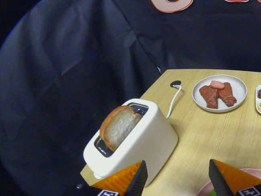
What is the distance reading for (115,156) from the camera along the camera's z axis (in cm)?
20.5

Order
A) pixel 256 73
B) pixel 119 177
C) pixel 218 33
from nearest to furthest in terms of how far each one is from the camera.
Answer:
1. pixel 119 177
2. pixel 256 73
3. pixel 218 33

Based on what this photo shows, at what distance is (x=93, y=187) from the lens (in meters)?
0.076

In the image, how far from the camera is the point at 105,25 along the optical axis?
79.8 cm

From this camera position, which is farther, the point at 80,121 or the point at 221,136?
the point at 80,121

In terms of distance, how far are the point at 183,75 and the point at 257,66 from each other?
0.407m

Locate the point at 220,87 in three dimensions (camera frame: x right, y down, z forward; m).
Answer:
(0.305, -0.051, 0.376)

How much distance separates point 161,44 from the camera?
0.865m

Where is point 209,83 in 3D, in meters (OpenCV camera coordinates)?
(0.307, -0.071, 0.445)

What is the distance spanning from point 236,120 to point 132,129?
11.61 inches

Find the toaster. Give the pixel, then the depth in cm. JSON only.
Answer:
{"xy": [141, 144], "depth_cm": 23.1}

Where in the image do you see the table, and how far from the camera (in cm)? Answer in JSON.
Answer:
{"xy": [237, 144], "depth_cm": 22.6}

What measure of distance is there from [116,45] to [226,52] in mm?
714

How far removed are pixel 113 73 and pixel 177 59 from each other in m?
0.473

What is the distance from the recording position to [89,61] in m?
0.806

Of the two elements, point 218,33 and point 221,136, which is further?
point 218,33

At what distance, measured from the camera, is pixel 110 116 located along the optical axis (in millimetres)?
216

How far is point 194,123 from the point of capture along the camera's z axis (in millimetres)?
361

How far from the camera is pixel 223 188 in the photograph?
5.6cm
